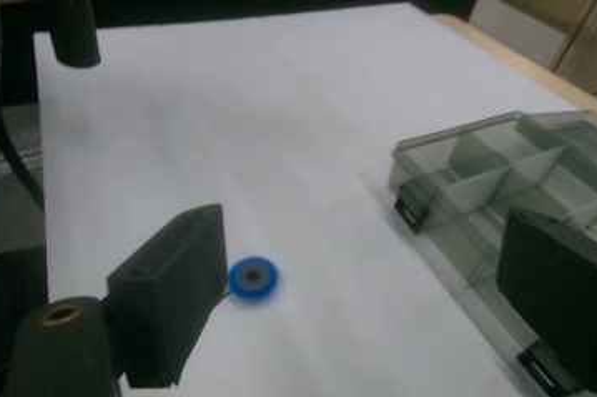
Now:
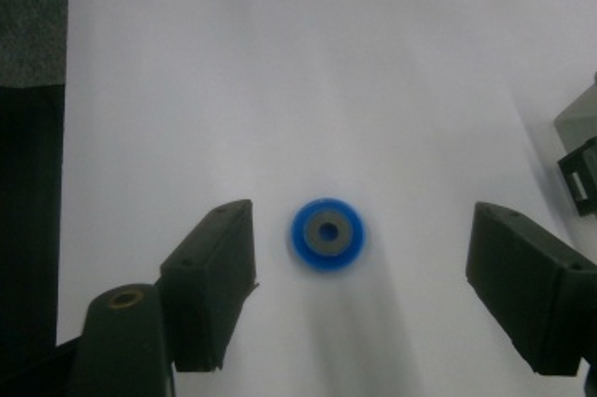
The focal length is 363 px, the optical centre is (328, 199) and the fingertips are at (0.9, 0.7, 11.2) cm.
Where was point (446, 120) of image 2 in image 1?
[320, 197]
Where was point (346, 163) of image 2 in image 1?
[259, 234]
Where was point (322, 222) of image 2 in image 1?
[248, 270]
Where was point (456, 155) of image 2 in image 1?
[331, 216]
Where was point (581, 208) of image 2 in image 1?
[414, 229]
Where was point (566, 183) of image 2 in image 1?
[402, 217]
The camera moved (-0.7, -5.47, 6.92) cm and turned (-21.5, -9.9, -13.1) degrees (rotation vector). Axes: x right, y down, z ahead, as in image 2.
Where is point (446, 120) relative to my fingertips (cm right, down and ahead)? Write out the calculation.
Match in image 1: (320, 197)
Lens distortion: small
Without the rotation = (320, 197) rotated by (21.5, 9.9, 13.1) degrees = (403, 59)
Shift in y = 59 − 120 = -61 px
Pixels from centre = 59 − 199 = -140 px
Depth = (focal length × move down − pixels from centre × move ahead) ÷ shift = (363 × (-5.47) − (-140) × 6.92) ÷ (-61) = (-1985.61 − (-968.8)) ÷ (-61) = -1016.81 ÷ (-61) = 16.7 cm
Right of the camera = (x − centre x) × depth ÷ focal length = (446 − 328) × 16.7 ÷ 363 = 5.4 cm
Down from the camera = (y − centre y) × depth ÷ focal length = (120 − 199) × 16.7 ÷ 363 = -3.6 cm
Offset = (right, down, depth) − fingertips = (5.4, -3.6, 16.7) − (0.9, 0.7, 11.2) = (4.5, -4.3, 5.5) cm
If I closed now, would that point be between the fingertips? no
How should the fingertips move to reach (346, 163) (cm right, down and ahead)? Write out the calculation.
Match in image 1: (259, 234)
Lens distortion: small
Without the rotation = (259, 234) rotated by (21.5, 9.9, 13.1) degrees = (331, 86)
Shift in y = 86 − 163 = -77 px
Pixels from centre = 86 − 199 = -113 px
Depth = (focal length × move down − pixels from centre × move ahead) ÷ shift = (363 × (-5.47) − (-113) × 6.92) ÷ (-77) = (-1985.61 − (-781.96)) ÷ (-77) = -1203.65 ÷ (-77) = 15.6 cm
Right of the camera = (x − centre x) × depth ÷ focal length = (346 − 328) × 15.6 ÷ 363 = 0.8 cm
Down from the camera = (y − centre y) × depth ÷ focal length = (163 − 199) × 15.6 ÷ 363 = -1.5 cm
Offset = (right, down, depth) − fingertips = (0.8, -1.5, 15.6) − (0.9, 0.7, 11.2) = (-0.1, -2.2, 4.4) cm
If I closed now, would that point be between the fingertips? no
